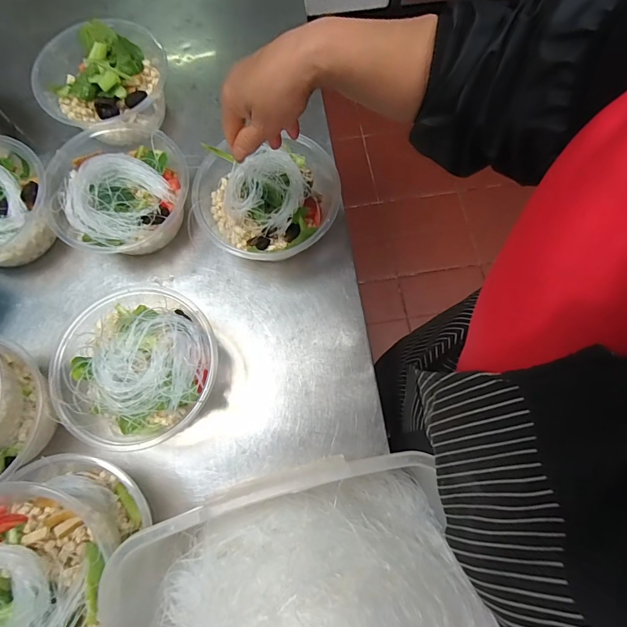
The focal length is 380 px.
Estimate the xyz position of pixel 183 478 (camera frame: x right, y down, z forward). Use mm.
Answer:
(-145, 185, 423)

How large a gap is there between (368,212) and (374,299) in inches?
12.95

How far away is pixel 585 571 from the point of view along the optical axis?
159mm

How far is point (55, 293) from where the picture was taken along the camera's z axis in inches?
19.51

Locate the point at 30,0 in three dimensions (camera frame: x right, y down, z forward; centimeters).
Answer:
(-45.3, -50.1, 62.5)

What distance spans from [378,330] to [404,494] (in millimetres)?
857

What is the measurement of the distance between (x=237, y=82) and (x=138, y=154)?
24.1 centimetres

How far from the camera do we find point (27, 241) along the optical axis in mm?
466

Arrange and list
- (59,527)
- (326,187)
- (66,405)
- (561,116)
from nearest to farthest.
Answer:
(561,116) < (59,527) < (66,405) < (326,187)

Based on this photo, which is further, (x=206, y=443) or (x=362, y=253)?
(x=362, y=253)

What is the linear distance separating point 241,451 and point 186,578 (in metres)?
0.133

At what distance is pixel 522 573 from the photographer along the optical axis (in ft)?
0.607

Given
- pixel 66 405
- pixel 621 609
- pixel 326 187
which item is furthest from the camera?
pixel 326 187

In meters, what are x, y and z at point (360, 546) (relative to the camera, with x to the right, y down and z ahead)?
(0.039, 0.195, 0.315)

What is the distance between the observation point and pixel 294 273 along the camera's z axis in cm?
49.5

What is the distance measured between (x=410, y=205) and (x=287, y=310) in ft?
3.380

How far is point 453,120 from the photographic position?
0.978 feet

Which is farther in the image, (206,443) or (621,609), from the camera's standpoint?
(206,443)

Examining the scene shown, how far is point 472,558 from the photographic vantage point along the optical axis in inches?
8.48

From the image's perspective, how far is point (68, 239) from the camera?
1.411 feet

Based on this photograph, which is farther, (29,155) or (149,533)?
(29,155)

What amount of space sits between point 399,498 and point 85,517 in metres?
0.284

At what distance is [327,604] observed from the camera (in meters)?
0.281
